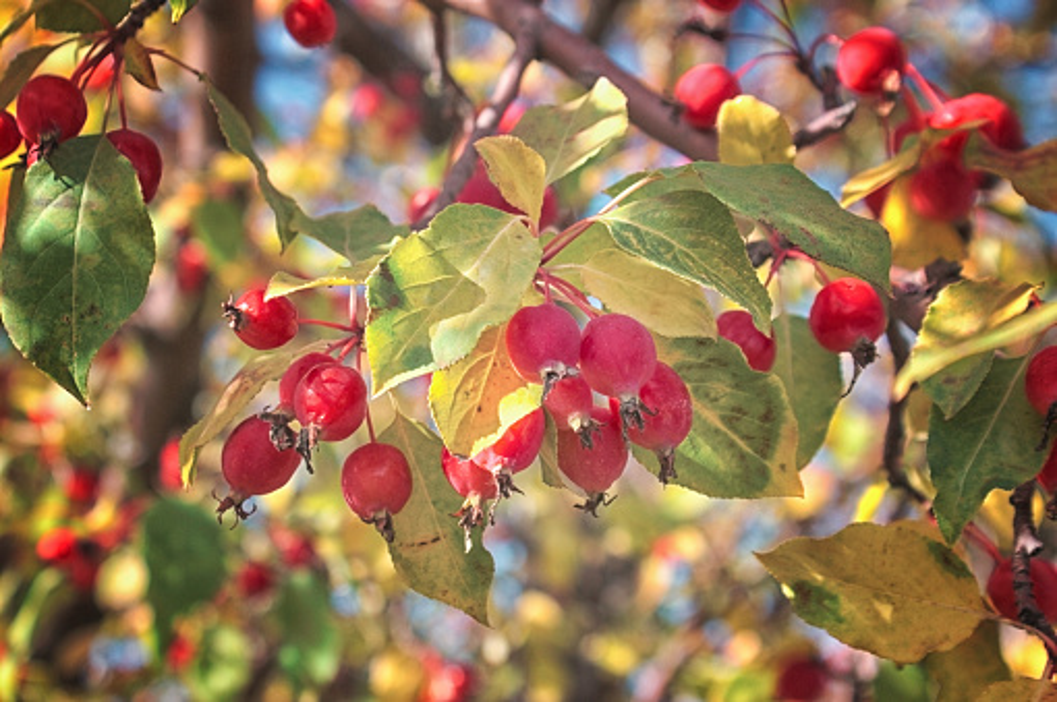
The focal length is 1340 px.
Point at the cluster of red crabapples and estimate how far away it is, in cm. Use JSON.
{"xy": [313, 417], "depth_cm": 20.9}
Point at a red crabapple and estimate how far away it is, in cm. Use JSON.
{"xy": [664, 417], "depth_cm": 20.7}
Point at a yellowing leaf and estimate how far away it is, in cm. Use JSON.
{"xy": [881, 589], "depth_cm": 24.8}
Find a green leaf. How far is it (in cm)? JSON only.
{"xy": [786, 212], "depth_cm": 20.8}
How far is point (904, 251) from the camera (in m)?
0.30
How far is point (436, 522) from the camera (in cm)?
23.8
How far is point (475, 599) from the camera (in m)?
0.24
